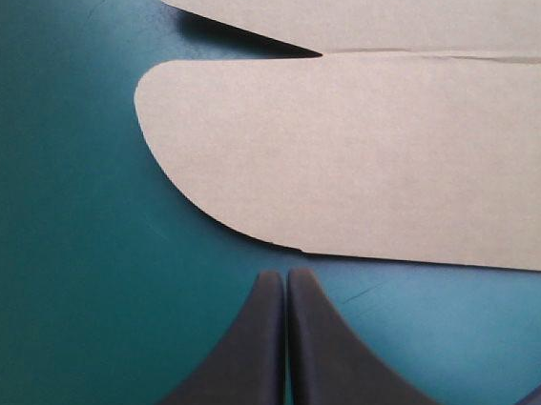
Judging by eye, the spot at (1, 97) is 26.6cm from the camera.
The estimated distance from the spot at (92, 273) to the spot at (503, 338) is 18.4cm.
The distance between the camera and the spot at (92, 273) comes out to 23.0cm.
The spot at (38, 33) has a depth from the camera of 27.3cm.
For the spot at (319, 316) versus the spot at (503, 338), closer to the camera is the spot at (319, 316).
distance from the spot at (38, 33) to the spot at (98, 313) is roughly 16.6cm
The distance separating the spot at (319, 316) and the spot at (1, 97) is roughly 24.9cm.
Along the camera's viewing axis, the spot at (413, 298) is 20.2cm out.
